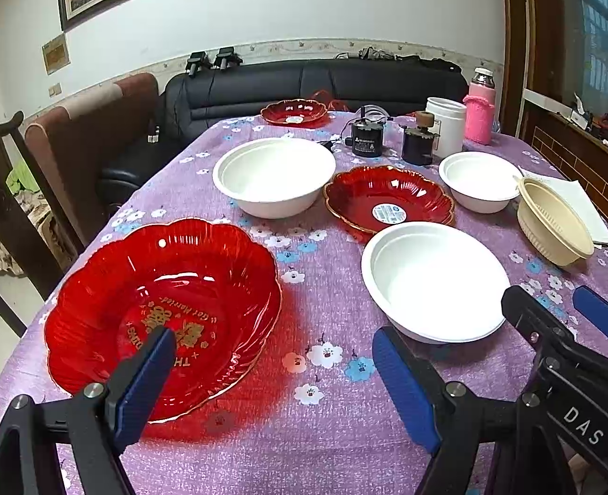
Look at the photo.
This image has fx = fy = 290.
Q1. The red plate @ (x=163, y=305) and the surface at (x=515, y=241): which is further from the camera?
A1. surface at (x=515, y=241)

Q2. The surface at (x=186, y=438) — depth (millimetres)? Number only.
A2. 151

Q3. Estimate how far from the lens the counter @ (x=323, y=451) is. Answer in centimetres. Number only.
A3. 15.1

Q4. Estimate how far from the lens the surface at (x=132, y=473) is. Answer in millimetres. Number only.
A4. 122

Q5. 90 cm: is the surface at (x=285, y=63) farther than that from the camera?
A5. yes

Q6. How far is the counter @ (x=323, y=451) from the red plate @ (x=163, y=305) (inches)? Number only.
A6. 7.5

